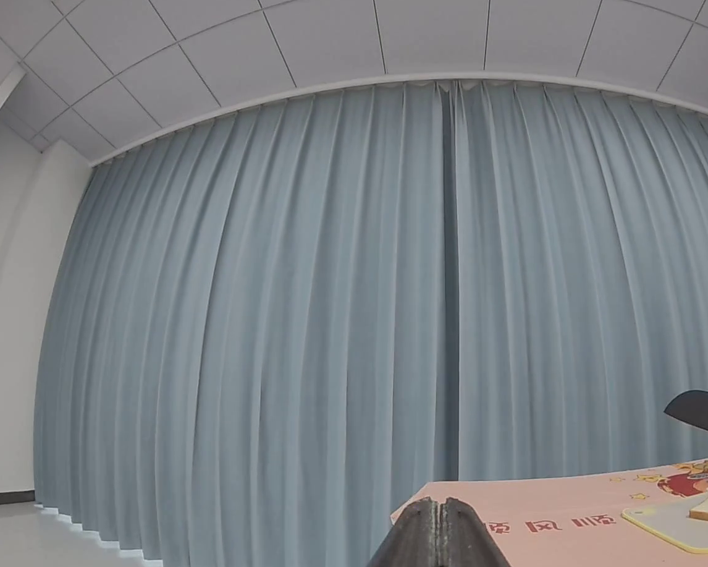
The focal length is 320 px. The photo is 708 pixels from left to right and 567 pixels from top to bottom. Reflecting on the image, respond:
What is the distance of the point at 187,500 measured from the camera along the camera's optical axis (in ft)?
4.206

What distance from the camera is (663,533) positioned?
0.201m

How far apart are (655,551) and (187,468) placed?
1739 millimetres

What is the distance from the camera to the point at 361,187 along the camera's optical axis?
1.632 meters

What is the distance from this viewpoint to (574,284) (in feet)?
3.963

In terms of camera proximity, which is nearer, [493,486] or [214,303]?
[493,486]

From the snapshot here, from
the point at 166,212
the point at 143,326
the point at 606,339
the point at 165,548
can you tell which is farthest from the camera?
the point at 166,212

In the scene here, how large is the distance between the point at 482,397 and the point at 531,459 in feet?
1.095

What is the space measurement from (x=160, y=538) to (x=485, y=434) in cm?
167.9

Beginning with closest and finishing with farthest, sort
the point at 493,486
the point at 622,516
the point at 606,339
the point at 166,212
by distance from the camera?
the point at 622,516, the point at 493,486, the point at 606,339, the point at 166,212

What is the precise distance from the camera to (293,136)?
1.968 meters

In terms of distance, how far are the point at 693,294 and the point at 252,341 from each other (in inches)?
84.26

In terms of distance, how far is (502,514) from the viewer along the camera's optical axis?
40.2cm

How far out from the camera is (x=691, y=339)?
3.073 ft

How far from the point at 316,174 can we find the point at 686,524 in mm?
1930

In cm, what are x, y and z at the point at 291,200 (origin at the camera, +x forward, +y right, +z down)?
(173.5, -33.3, -43.8)

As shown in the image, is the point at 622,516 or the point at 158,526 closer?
the point at 622,516

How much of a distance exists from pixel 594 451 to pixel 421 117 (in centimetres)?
192.8

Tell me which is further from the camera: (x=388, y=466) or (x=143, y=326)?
(x=143, y=326)

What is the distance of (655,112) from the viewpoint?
144.6cm

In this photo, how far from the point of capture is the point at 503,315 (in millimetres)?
1227

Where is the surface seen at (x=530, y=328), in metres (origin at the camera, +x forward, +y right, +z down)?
(1.214, 0.738, 0.176)

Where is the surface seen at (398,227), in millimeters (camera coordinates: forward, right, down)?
(1490, 200, -262)
